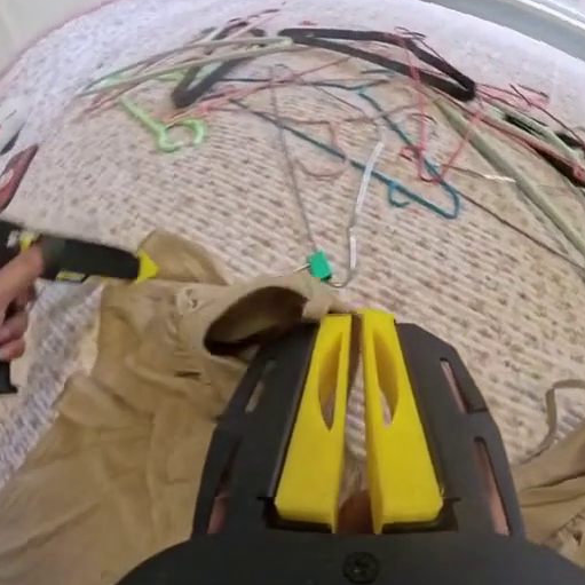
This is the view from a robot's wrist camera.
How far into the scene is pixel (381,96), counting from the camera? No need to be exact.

The camera is 47 cm from pixel (381,96).

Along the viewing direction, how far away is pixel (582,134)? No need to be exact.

Somewhere near 38 cm.

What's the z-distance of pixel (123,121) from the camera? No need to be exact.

Around 54 cm.

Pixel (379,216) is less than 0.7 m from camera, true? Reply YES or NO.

YES

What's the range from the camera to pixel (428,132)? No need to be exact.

It's roughly 42 cm from the lens.

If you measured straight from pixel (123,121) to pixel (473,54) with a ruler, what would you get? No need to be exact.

roughly 76 cm

